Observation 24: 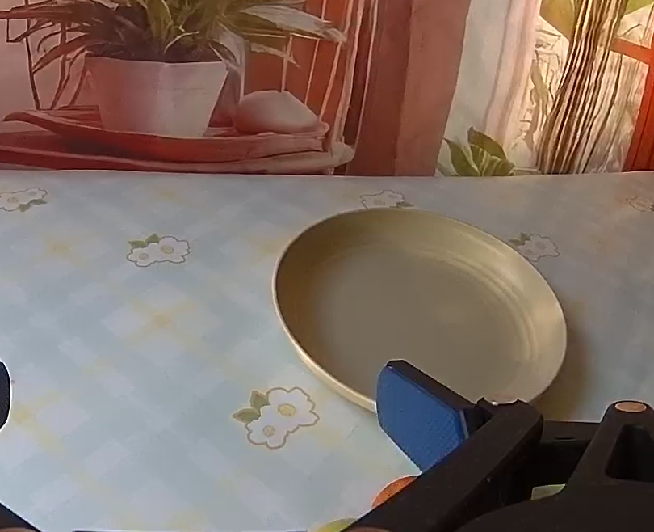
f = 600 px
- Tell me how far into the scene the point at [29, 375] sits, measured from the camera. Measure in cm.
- 31.7 cm
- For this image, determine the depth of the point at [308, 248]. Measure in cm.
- 41.9 cm
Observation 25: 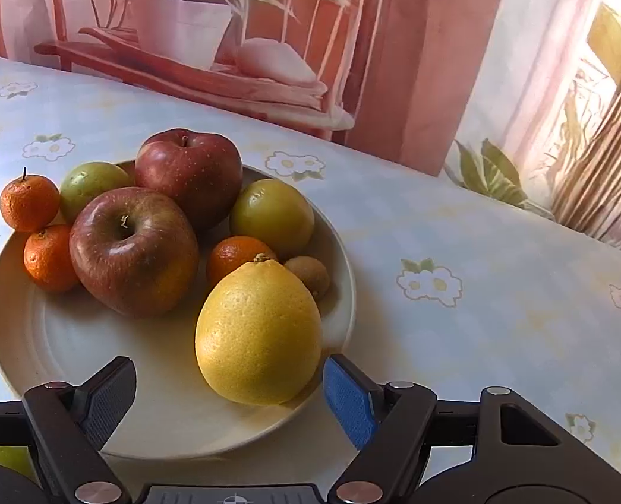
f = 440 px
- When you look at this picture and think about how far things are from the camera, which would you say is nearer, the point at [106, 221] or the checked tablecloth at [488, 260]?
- the point at [106, 221]
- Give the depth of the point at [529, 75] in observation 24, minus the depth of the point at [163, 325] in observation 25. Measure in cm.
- 44.0 cm
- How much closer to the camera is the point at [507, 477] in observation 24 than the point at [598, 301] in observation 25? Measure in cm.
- 21.5 cm
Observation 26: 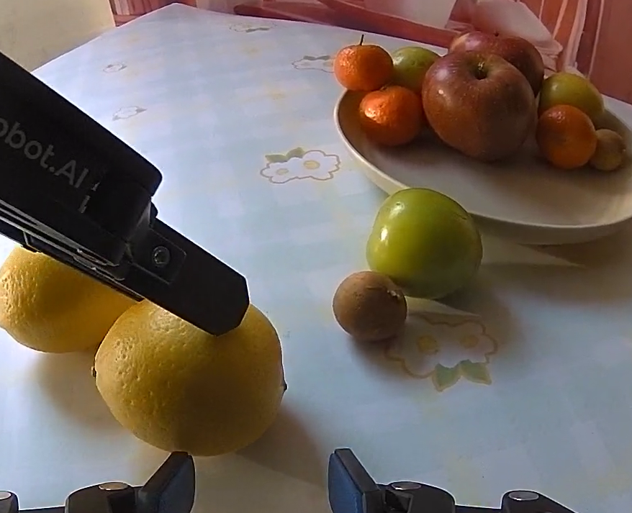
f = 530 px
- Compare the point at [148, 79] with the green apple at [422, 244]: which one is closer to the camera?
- the green apple at [422, 244]
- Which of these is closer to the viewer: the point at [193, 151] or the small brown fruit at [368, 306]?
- the small brown fruit at [368, 306]
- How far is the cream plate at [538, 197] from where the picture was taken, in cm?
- 28.3 cm
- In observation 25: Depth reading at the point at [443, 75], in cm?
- 41.5 cm
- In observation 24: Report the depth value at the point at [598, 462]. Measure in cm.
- 8.3 cm
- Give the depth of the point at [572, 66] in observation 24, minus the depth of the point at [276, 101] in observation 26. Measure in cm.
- 27.7 cm
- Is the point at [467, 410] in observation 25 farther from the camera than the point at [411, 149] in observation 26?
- no
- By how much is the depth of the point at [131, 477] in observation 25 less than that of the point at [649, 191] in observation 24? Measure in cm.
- 45.9 cm
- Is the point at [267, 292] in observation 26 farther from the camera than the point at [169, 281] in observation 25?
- yes
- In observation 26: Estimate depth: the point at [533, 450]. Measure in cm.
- 17.7 cm
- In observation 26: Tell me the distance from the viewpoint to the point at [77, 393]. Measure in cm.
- 20.0 cm
